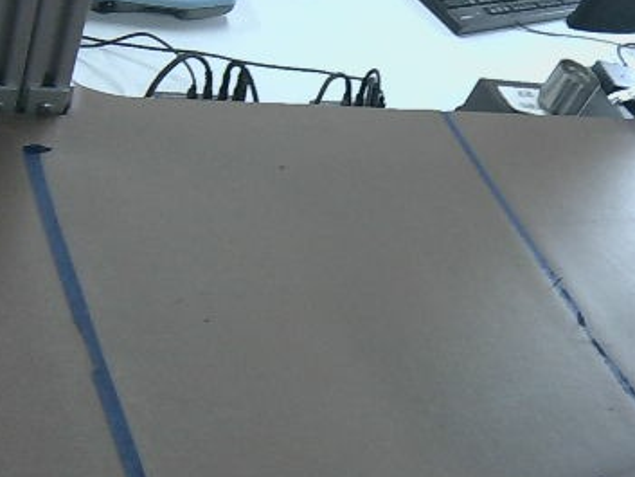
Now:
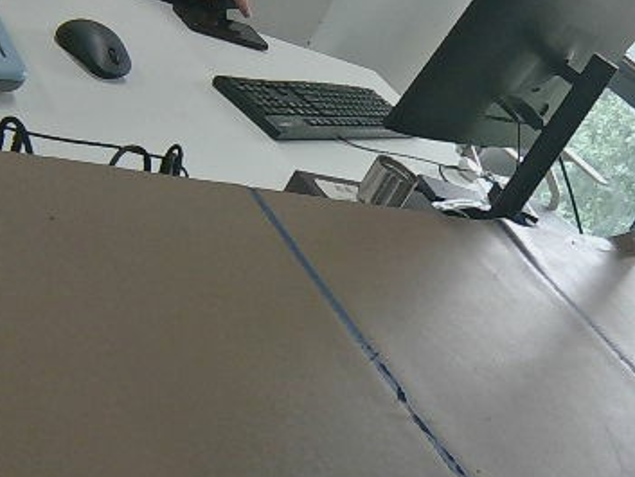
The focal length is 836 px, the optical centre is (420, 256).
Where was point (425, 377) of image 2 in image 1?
[602, 299]
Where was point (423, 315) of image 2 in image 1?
[601, 235]
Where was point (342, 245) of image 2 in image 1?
[526, 165]
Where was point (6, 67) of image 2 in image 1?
out of view
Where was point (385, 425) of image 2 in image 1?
[567, 350]
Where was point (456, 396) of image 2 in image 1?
[630, 318]
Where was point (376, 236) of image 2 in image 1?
[558, 151]
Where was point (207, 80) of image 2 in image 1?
out of view
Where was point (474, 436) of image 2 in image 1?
out of view
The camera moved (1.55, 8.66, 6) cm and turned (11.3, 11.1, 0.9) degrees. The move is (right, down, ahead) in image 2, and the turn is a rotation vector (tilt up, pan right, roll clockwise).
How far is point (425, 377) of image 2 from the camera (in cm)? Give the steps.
Match in image 1: (602, 299)
Lens distortion: small
Without the rotation = (602, 299) rotated by (-11.3, -11.1, -0.9) degrees = (442, 464)
Disparity in y = 464 - 377 = 87 px
Pixels from centre = 464 - 256 = 208 px
Depth = (focal length * move down - pixels from centre * move ahead) / disparity = (836 * 8.66 - 208 * 6) / 87 = (7239.76 - 1248) / 87 = 5991.76 / 87 = 68.9 cm
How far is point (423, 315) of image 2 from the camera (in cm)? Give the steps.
Match in image 1: (601, 235)
Lens distortion: small
Without the rotation = (601, 235) rotated by (-11.3, -11.1, -0.9) degrees = (438, 399)
Disparity in y = 399 - 315 = 84 px
Pixels from centre = 399 - 256 = 143 px
Depth = (focal length * move down - pixels from centre * move ahead) / disparity = (836 * 8.66 - 143 * 6) / 84 = (7239.76 - 858) / 84 = 6381.76 / 84 = 76.0 cm
